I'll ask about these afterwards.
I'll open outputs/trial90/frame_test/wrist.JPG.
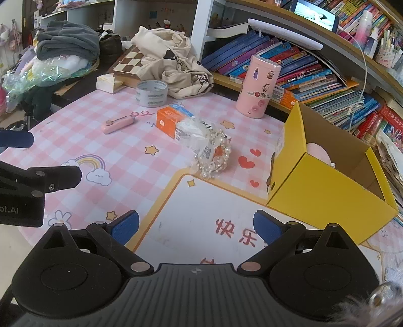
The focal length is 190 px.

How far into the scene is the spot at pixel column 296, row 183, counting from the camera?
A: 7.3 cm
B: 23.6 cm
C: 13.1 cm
B

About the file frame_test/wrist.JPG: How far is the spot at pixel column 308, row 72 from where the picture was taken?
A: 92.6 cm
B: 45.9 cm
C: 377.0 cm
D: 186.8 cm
B

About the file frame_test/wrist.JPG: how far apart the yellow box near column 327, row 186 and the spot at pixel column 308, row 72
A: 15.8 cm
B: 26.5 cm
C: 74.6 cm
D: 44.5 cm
D

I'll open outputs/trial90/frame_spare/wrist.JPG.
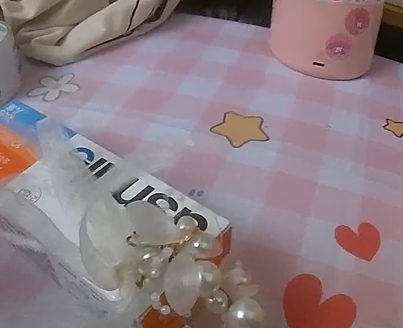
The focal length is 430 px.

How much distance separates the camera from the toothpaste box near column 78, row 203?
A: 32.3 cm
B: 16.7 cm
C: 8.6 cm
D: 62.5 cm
B

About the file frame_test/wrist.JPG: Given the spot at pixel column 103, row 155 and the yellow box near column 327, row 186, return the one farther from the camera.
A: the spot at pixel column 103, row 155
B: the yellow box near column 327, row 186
A

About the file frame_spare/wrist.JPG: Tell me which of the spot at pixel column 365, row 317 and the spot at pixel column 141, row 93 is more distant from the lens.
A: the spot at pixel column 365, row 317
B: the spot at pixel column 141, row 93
B

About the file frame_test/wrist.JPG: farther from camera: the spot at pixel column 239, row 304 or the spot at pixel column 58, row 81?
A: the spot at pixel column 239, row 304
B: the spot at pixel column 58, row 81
B

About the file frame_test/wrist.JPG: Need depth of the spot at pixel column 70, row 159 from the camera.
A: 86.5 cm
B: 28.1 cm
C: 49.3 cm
B

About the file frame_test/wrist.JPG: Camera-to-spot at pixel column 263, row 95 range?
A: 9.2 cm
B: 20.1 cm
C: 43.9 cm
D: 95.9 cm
C

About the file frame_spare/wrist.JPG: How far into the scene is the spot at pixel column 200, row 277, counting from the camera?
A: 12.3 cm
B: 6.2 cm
A

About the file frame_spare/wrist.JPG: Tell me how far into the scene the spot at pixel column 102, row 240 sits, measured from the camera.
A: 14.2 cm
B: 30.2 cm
A

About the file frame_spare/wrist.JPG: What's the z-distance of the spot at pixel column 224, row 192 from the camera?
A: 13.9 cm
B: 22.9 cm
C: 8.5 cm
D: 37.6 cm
B

